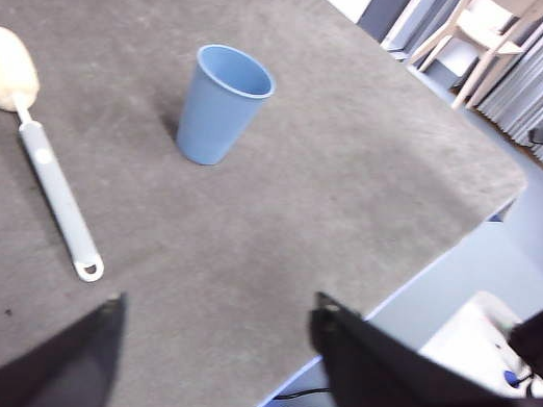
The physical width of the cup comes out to 71 mm.
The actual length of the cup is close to 123 mm.
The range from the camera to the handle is 374 mm.
